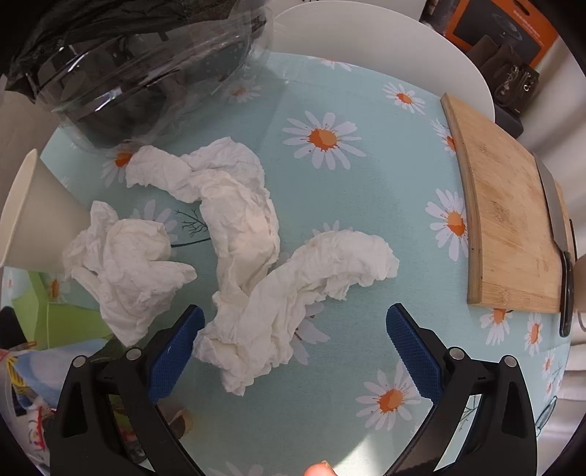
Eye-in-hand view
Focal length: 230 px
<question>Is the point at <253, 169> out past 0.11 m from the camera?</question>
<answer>yes</answer>
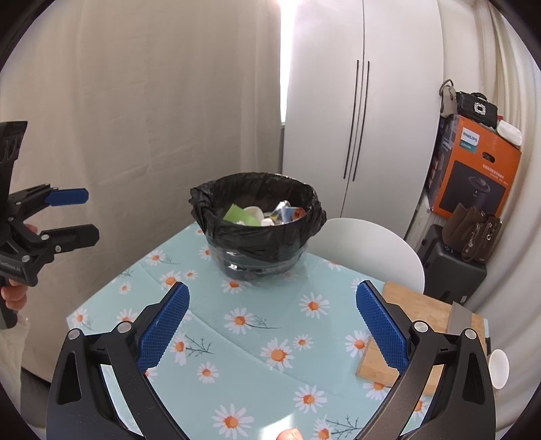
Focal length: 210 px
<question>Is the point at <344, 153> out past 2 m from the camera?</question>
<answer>no</answer>
